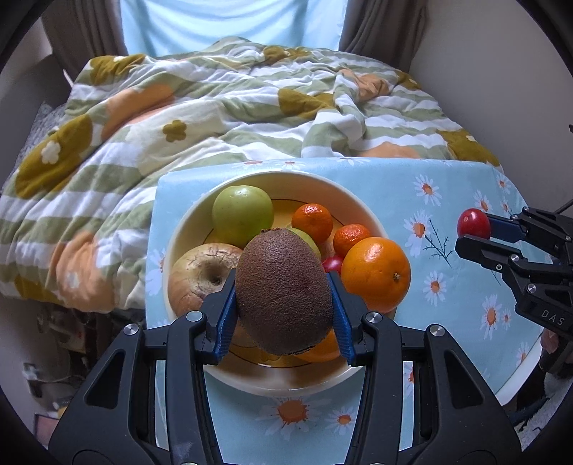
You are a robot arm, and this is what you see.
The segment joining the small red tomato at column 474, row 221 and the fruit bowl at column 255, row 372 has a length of 0.201 metres.
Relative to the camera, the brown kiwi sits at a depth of 0.092 metres.
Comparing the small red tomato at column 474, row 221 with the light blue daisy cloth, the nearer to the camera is the small red tomato.
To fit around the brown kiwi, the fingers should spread 0.044 metres.
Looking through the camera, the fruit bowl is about 0.144 metres away.
